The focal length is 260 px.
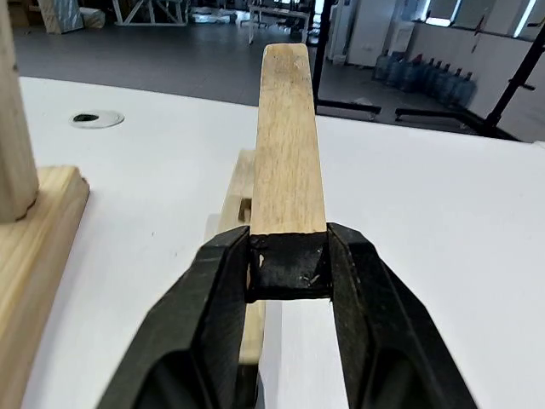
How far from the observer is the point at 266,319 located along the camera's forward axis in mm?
151

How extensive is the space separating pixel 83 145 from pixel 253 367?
292 millimetres

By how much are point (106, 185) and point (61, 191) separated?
5.2cm

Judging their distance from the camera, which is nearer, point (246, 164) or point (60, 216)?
point (60, 216)

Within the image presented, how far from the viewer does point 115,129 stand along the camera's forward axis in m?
0.310

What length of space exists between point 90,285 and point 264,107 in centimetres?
14.8

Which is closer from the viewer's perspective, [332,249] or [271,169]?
[332,249]

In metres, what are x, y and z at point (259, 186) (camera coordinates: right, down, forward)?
(-0.010, -0.014, 0.114)

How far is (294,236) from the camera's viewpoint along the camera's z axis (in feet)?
0.317

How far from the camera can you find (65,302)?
14.7cm

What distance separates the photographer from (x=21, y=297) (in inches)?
4.67

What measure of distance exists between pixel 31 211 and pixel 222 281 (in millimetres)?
170

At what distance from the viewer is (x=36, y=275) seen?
0.133 m

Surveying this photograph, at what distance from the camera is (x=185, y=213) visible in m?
0.215

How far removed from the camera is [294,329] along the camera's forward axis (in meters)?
0.148

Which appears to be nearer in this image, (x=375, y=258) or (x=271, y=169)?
(x=375, y=258)

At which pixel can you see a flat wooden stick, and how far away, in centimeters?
[286, 136], 13.0 centimeters

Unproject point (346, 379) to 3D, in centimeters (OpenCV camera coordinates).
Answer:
(1.7, 4.4, 7.0)
